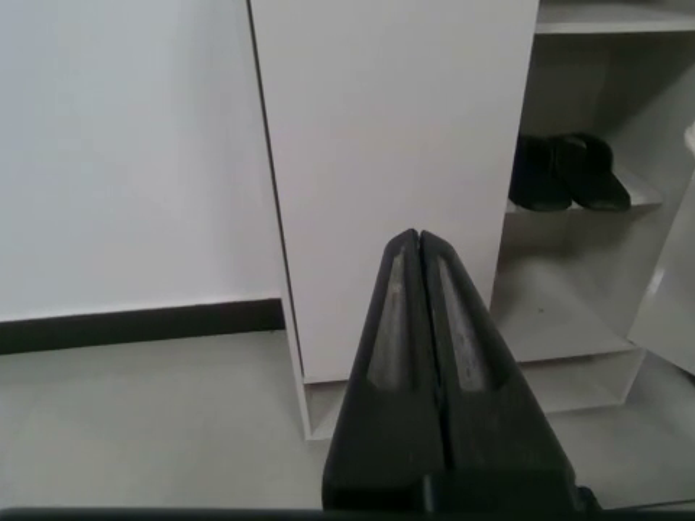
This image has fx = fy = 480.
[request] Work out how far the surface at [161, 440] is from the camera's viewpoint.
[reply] 66.5 centimetres
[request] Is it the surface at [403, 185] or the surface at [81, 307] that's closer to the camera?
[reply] The surface at [403, 185]
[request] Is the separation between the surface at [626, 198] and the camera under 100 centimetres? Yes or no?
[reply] Yes
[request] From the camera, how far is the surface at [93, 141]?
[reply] 63.6 centimetres
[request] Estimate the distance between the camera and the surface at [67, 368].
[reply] 77.7 centimetres
